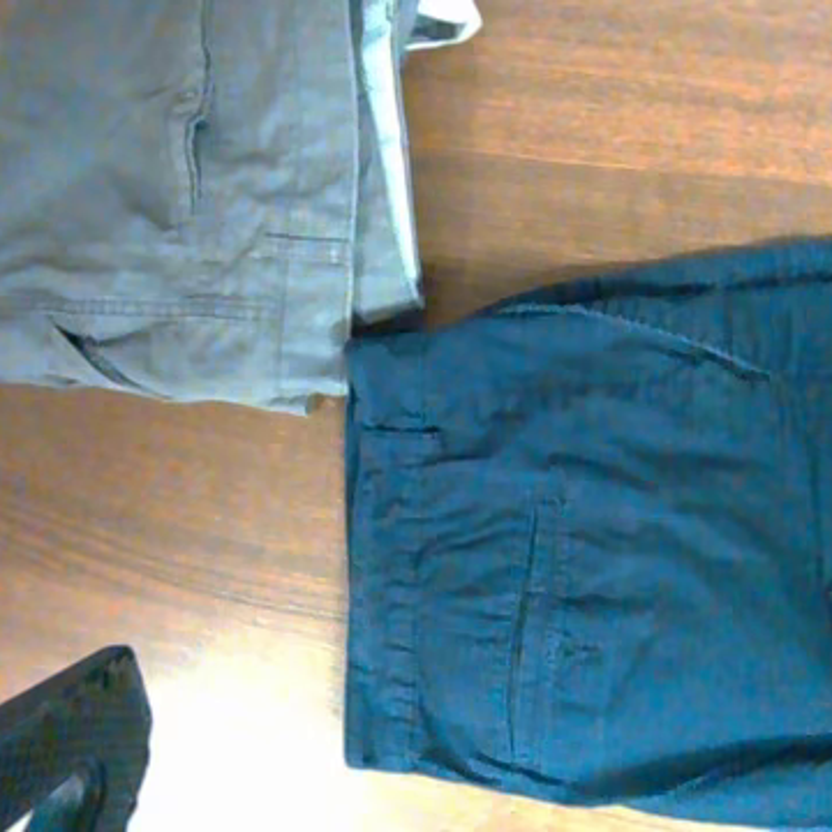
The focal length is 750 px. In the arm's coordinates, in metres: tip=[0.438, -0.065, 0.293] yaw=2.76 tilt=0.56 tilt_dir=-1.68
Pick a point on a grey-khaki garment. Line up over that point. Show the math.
Grey-khaki garment: pixel (190, 220)
Spot straight below the gripper: (606, 529)
Offset right in the picture ≈ -0.220 m
Offset up in the picture ≈ 0.162 m
Picture right, in the arm's axes = (cos(yaw), sin(yaw)) = (cos(2.76), sin(2.76)) = (-0.928, 0.372)
Picture up, in the arm's axes = (-sin(yaw), cos(yaw)) = (-0.372, -0.928)
Move = offset right × picture right + offset up × picture up = -0.220 × (-0.928, 0.372) + 0.162 × (-0.372, -0.928) = (0.144, -0.232) m
Goal = tip + move = (0.438, -0.065) + (0.144, -0.232) = (0.582, -0.297) m
Distance to move = √(0.144² + (-0.232)²) = 0.273 m
Lined up before moving (within 0.02 m)? 0.273 ≥ 0.02, so no
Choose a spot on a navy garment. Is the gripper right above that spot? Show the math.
Navy garment: pixel (738, 463)
Spot straight below the gripper: (606, 529)
Offset right in the picture ≈ 0.066 m
Offset up in the picture ≈ 0.033 m
Picture right, in the arm's axes = (cos(yaw), sin(yaw)) = (cos(2.76), sin(2.76)) = (-0.928, 0.372)
Picture up, in the arm's axes = (-sin(yaw), cos(yaw)) = (-0.372, -0.928)
Move = offset right × picture right + offset up × picture up = 0.066 × (-0.928, 0.372) + 0.033 × (-0.372, -0.928) = (-0.074, -0.006) m
Goal = tip + move = (0.438, -0.065) + (-0.074, -0.006) = (0.364, -0.071) m
Distance to move = √((-0.074)² + (-0.006)²) = 0.074 m
Lined up (within 0.02 m)? 0.074 ≥ 0.02, so no
